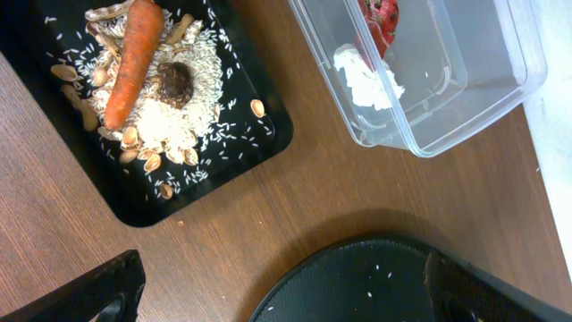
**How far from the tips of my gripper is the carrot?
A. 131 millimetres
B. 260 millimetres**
B

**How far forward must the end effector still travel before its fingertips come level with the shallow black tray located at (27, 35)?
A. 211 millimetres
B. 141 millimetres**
A

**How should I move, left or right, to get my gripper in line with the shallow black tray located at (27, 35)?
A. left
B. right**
A

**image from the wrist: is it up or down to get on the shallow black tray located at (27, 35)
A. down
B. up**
B

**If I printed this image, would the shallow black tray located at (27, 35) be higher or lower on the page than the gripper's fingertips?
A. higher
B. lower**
A

